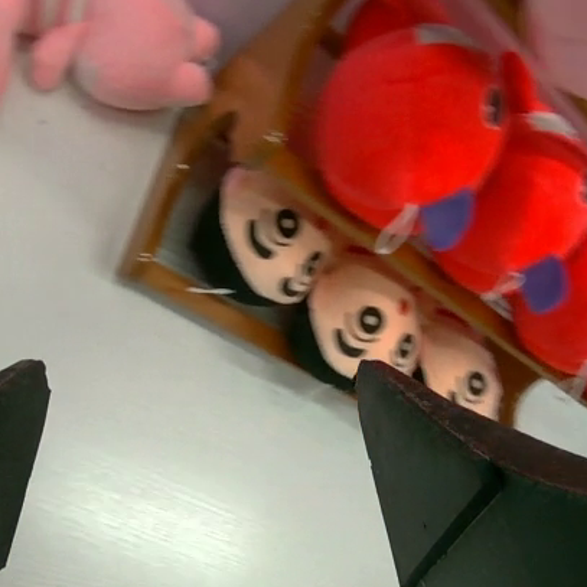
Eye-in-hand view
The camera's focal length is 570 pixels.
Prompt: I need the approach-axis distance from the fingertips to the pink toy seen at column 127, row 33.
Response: Along the tool axis, the pink toy seen at column 127, row 33 sits beyond the tool tip by 32.8 cm.

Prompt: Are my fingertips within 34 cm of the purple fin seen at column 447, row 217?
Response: Yes.

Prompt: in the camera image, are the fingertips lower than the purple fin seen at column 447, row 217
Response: Yes.

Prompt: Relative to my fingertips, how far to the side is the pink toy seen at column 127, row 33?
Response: Centering the tool tip on the pink toy seen at column 127, row 33 calls for a sideways translation of 6.2 cm to the left.

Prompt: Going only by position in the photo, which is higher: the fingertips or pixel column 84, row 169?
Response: In the photo, pixel column 84, row 169 appears higher than the fingertips.

